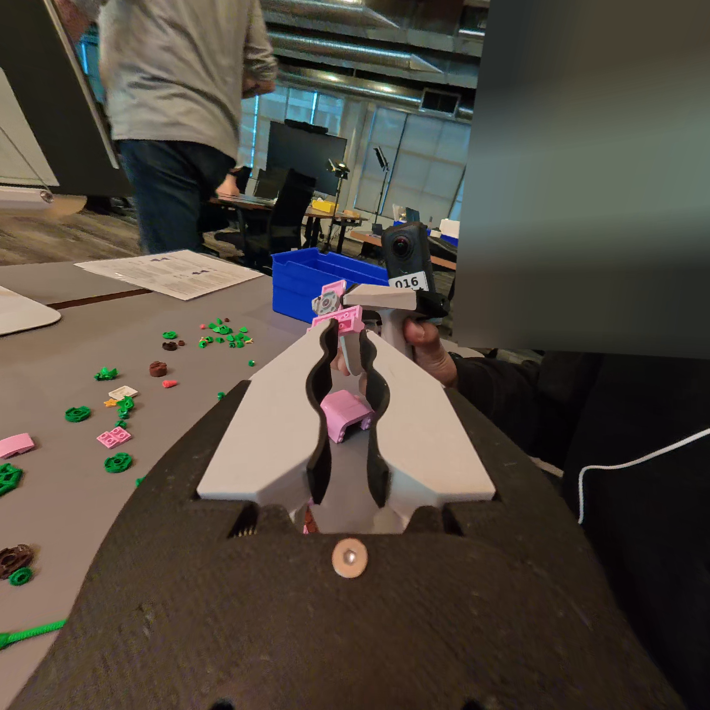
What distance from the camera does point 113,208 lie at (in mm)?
3987

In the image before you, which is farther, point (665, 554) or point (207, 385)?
point (207, 385)

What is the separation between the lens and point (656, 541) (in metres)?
0.174

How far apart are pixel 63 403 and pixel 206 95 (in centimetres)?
115.1

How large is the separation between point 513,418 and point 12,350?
536mm

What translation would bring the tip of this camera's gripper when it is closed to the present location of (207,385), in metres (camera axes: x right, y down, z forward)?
(-0.163, 0.049, 0.177)

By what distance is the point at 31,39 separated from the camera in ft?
1.065

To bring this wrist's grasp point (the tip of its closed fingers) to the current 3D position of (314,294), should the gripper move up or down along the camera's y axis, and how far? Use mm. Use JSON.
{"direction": "up", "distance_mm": 91}

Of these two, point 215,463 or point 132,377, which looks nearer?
point 215,463

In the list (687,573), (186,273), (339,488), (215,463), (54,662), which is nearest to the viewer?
(54,662)

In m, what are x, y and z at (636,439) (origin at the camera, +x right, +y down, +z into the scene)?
(0.201, 0.060, 0.212)

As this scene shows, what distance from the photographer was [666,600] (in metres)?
0.157

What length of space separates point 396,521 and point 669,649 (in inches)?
6.13

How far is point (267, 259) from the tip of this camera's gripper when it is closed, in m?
2.361

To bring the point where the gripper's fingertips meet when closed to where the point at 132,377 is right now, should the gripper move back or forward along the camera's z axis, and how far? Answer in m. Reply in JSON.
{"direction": "forward", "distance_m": 0.160}

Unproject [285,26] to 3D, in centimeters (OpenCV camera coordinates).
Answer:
(-101.8, -481.7, 437.2)

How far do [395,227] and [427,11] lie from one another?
5.026 m

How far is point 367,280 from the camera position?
2.221 ft

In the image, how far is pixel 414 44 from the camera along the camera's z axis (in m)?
3.823

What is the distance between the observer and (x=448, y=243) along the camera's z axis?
1.681 meters

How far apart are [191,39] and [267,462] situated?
4.371ft

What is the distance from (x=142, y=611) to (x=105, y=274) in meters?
0.644

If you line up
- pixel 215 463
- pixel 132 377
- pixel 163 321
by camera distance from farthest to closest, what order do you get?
pixel 163 321, pixel 132 377, pixel 215 463

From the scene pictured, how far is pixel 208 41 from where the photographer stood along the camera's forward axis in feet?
2.992

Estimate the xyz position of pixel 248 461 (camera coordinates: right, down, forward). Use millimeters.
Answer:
(-25, 25, 70)

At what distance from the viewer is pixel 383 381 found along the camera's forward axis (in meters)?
0.097

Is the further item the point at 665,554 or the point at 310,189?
the point at 310,189
